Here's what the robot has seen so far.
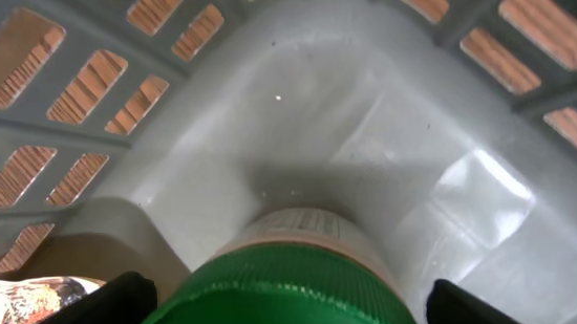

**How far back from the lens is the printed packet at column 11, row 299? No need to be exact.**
13 centimetres.

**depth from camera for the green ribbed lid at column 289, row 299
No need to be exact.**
5 centimetres.

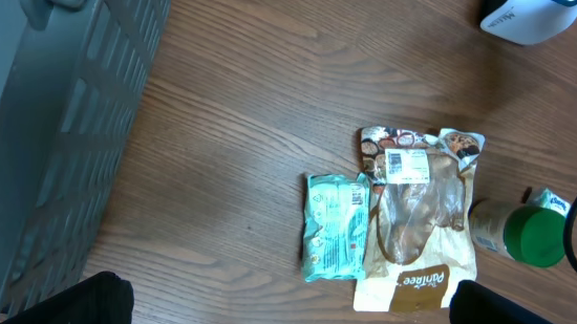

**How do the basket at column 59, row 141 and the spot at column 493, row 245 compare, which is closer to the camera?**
The basket at column 59, row 141.

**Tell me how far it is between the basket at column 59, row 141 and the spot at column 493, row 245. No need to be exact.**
44 centimetres.

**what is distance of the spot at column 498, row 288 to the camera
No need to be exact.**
45 centimetres.

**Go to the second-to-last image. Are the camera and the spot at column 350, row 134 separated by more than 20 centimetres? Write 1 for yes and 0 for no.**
0

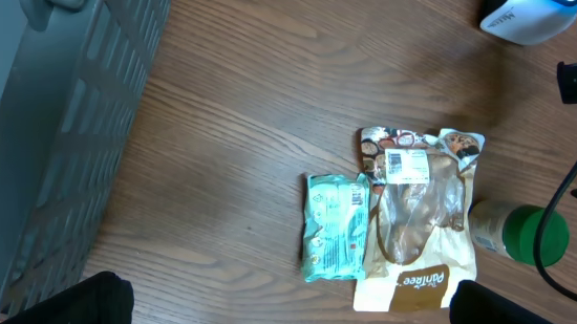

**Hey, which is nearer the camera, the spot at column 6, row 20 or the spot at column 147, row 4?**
The spot at column 147, row 4.

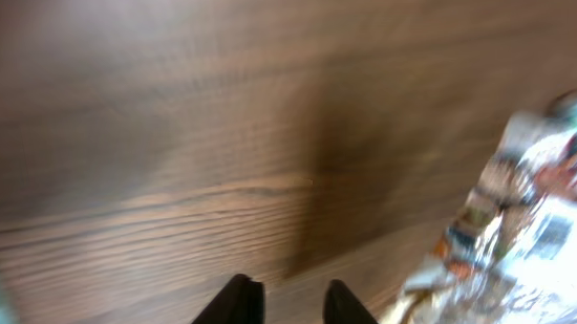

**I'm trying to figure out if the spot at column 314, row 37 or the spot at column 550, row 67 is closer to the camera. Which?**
The spot at column 314, row 37.

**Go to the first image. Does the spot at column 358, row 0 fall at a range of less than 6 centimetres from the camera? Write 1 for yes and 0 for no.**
0

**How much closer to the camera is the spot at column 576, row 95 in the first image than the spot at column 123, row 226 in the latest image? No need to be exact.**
11 centimetres.

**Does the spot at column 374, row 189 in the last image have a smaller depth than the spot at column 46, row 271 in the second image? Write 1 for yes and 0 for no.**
0

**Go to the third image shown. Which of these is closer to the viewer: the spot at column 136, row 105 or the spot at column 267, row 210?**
The spot at column 136, row 105.

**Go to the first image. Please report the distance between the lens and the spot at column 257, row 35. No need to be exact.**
14 centimetres.

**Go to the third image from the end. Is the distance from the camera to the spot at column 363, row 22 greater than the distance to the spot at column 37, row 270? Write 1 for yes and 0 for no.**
1

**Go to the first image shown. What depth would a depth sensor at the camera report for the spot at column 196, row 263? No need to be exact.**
15 centimetres.

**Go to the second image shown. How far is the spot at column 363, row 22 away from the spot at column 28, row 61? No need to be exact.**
36 centimetres.

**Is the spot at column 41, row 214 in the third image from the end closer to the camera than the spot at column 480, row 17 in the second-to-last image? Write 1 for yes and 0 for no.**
1

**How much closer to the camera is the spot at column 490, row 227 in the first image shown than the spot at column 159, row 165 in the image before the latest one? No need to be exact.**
24 centimetres.

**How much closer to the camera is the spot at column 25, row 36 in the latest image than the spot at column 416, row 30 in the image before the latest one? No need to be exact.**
27 centimetres.

